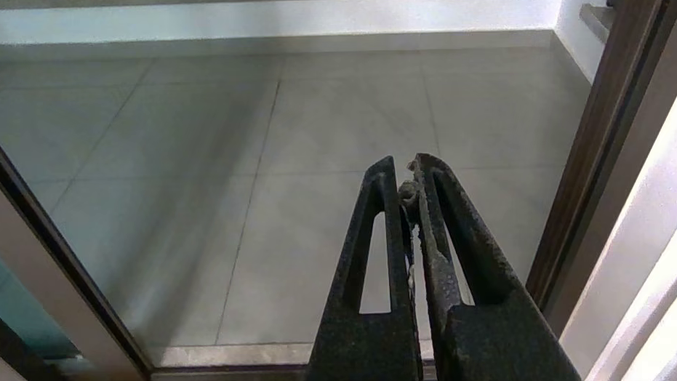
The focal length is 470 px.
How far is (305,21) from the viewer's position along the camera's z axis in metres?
1.88

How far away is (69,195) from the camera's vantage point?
136.4cm

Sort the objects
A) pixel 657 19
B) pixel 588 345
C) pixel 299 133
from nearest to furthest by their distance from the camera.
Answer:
1. pixel 657 19
2. pixel 588 345
3. pixel 299 133

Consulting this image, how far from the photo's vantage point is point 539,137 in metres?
1.43

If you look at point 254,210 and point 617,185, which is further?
point 254,210

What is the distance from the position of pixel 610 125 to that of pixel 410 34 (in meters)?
1.42

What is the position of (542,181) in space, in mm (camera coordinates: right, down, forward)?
(581, -25, 1286)

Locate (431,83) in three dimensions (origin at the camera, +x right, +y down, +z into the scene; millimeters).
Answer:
(333, -380, 1642)

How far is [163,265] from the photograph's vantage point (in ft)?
3.85

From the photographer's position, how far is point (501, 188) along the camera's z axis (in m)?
1.28

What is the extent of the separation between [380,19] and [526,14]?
24.15 inches

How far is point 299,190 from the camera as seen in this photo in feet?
4.34

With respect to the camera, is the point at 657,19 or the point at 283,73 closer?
the point at 657,19

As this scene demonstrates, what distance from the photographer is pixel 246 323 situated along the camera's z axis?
105.3cm

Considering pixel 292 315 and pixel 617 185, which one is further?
pixel 292 315

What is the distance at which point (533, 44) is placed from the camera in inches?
69.91

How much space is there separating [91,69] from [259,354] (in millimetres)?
1389

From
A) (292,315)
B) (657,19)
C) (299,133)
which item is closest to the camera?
(657,19)

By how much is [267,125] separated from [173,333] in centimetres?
72.8

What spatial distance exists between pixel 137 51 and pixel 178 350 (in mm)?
1317

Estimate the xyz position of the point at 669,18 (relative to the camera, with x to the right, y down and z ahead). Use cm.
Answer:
(32.9, -17.1, 43.5)

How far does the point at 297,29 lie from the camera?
1900mm

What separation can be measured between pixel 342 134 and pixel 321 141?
77mm
